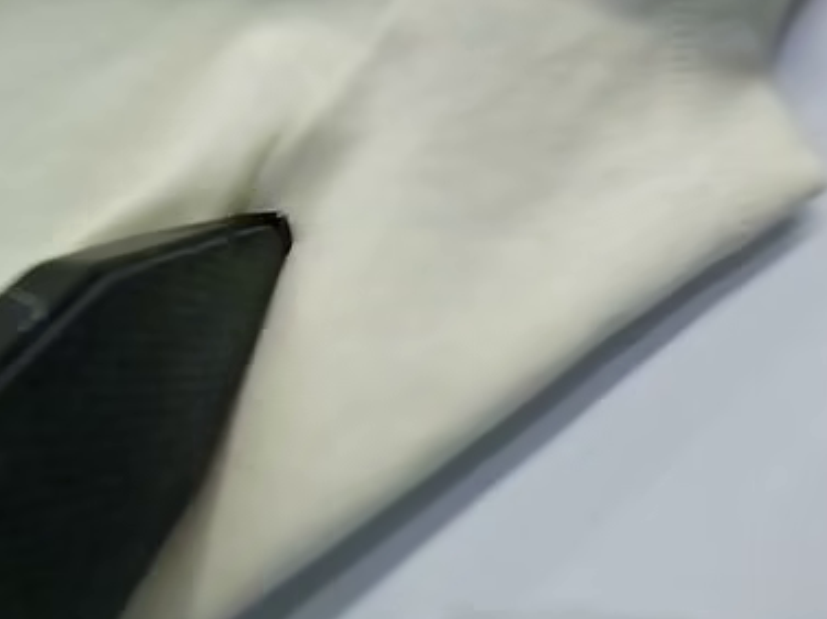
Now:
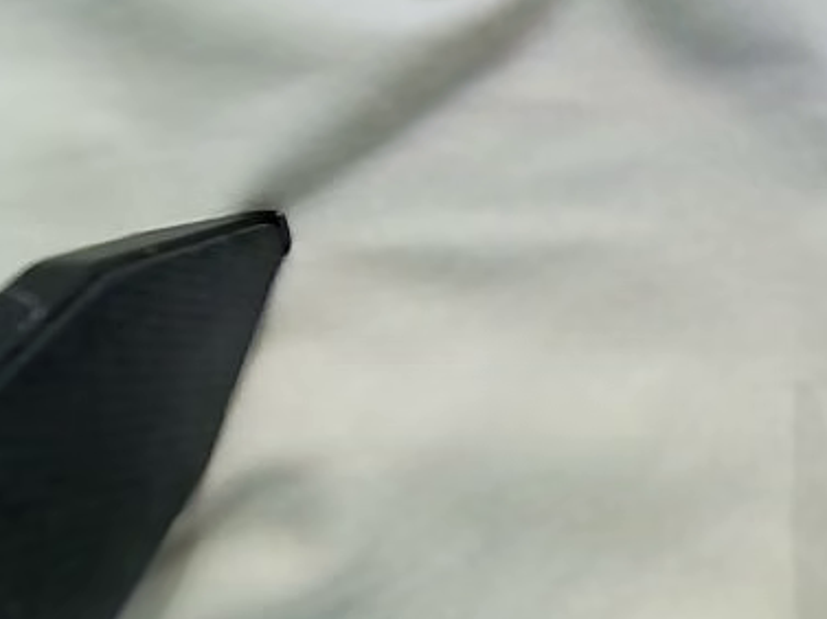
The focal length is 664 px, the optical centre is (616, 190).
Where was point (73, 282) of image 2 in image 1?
on the gripper
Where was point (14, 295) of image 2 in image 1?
on the gripper
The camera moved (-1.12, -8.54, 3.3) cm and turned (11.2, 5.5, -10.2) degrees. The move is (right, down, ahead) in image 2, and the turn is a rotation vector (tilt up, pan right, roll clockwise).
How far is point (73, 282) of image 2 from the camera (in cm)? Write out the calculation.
Same point in image 1: it moves with the camera, so can't triangulate
Depth by eye ≈ 6.4 cm
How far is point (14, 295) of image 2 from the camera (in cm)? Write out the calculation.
Same point in image 1: it moves with the camera, so can't triangulate
Depth by eye ≈ 6.2 cm
